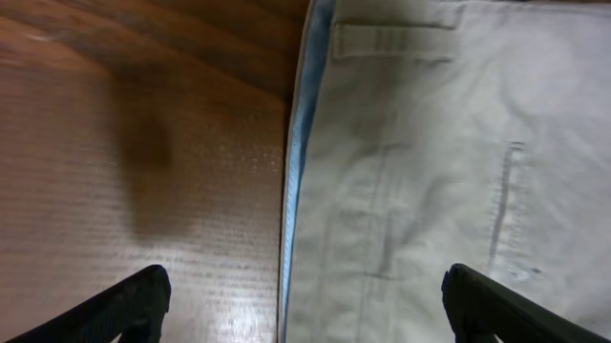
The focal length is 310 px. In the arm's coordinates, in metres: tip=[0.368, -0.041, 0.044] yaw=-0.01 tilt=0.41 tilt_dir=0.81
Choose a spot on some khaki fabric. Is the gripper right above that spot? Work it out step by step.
Khaki fabric: pixel (456, 171)
Spot straight below the gripper: (272, 224)
Offset right in the picture ≈ 0.101 m
Offset up in the picture ≈ 0.023 m
Picture right, in the arm's axes = (cos(yaw), sin(yaw)) = (cos(-0.01), sin(-0.01)) = (1.000, -0.010)
Picture up, in the arm's axes = (-sin(yaw), cos(yaw)) = (0.010, 1.000)
Move = offset right × picture right + offset up × picture up = 0.101 × (1.000, -0.010) + 0.023 × (0.010, 1.000) = (0.101, 0.022) m
New position = tip + move = (0.368, -0.041) + (0.101, 0.022) = (0.469, -0.019) m
Length of the move = √(0.101² + 0.022²) = 0.103 m
Lined up (within 0.02 m)? 0.103 ≥ 0.02, so no
